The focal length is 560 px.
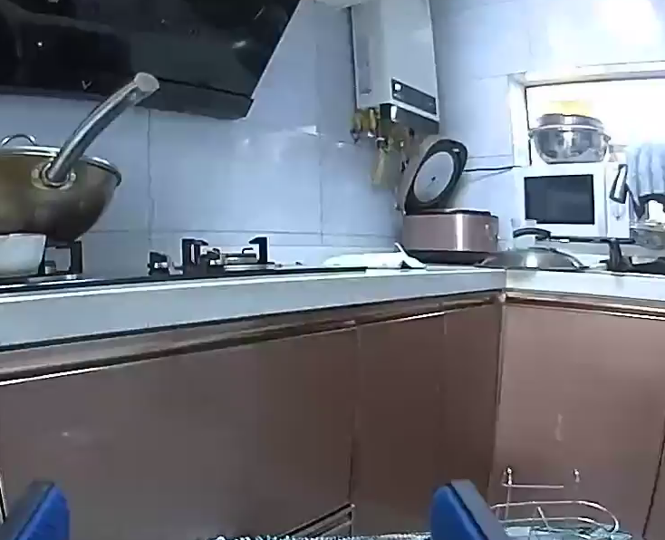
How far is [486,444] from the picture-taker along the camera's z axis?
133.1 cm

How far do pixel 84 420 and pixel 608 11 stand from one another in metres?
1.978

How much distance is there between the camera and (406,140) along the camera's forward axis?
1917 millimetres

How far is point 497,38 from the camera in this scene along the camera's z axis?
74.56 inches

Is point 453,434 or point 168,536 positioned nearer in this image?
point 168,536

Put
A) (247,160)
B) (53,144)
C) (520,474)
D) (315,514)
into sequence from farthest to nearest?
(247,160) → (520,474) → (53,144) → (315,514)

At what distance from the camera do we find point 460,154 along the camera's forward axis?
74.66 inches

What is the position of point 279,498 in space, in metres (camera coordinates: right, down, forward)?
(-0.072, 0.332, 0.761)

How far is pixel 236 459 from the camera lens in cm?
69.3

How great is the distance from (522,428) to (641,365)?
35.1 cm

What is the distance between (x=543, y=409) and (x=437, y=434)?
34.0cm

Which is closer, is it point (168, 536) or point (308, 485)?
point (168, 536)

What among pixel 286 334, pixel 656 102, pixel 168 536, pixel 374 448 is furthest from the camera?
pixel 656 102

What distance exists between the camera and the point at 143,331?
0.581 metres

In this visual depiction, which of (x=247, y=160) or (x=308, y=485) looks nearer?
(x=308, y=485)

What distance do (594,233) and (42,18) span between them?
5.316ft

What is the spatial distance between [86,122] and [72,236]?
26.6cm

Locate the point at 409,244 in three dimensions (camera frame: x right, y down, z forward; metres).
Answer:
(0.257, -0.087, 1.833)

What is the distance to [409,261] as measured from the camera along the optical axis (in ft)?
3.979

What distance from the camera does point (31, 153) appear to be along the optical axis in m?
0.608

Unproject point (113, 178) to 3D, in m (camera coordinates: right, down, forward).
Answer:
(-0.317, -0.141, 0.770)

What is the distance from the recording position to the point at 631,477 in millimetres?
1117

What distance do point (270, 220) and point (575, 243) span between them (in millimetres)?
990
